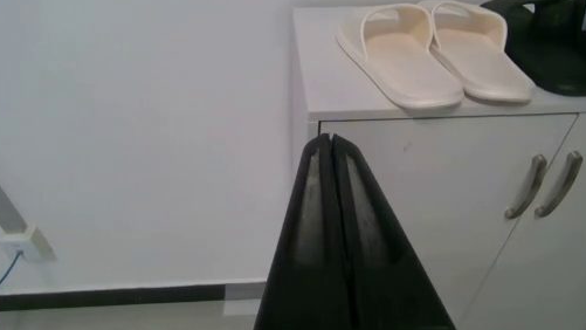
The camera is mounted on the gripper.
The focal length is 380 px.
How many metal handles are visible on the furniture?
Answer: Two metal handles are visible.
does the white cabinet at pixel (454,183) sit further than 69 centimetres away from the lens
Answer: No
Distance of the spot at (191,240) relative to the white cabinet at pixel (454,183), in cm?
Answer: 56.7
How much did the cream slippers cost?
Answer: The photo can't show what the slippers cost.
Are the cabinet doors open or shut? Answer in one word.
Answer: Shut
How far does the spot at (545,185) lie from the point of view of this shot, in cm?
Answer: 38.6
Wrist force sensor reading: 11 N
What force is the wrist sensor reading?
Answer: It reads 11 N.
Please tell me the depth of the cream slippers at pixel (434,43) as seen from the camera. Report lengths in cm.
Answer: 36.8
